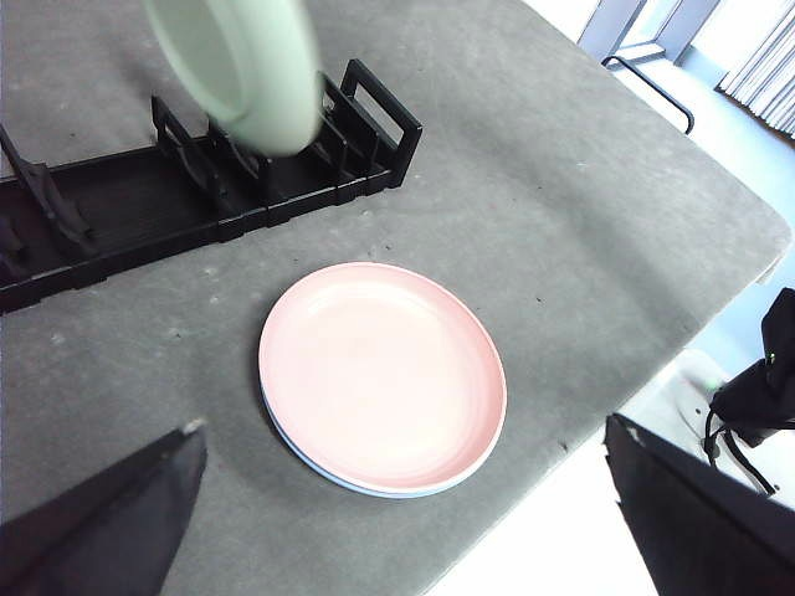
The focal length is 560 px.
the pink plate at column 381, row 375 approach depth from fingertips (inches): 12.1
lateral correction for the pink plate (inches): left by 0.8
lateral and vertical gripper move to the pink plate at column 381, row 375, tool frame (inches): left by 0.8 / down by 5.9
